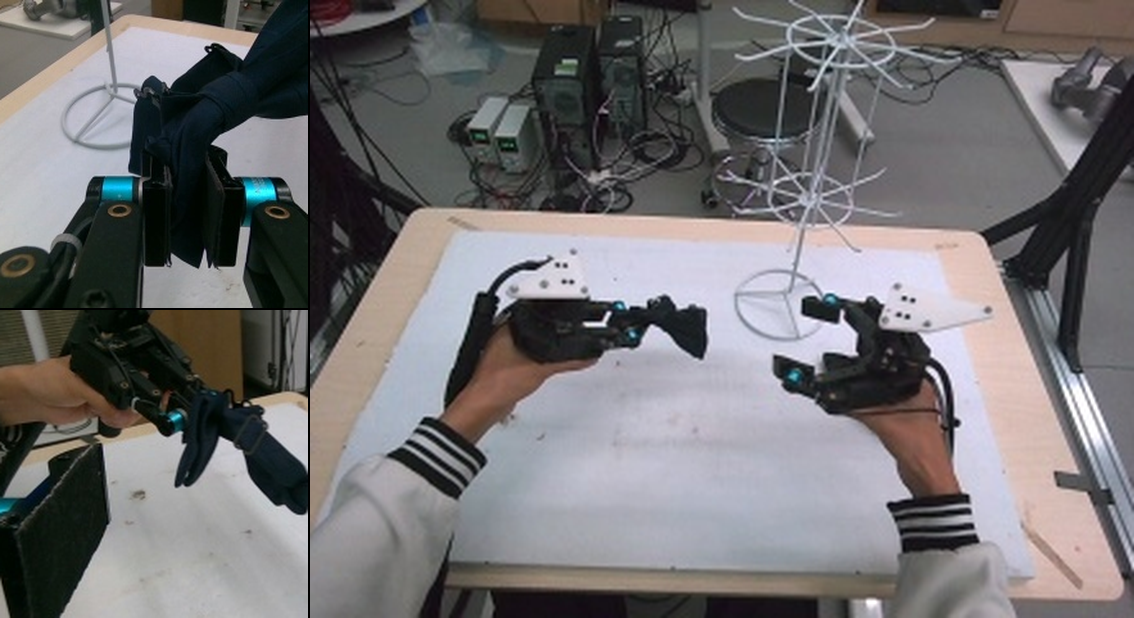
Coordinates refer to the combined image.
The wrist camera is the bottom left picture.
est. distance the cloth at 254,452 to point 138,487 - 304 millimeters
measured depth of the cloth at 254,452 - 203 millimeters
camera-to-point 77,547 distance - 85 millimeters
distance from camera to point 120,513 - 450 millimeters
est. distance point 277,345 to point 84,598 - 2108 millimeters
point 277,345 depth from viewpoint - 2097 millimeters
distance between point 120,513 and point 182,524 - 81 millimeters
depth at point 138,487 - 495 millimeters
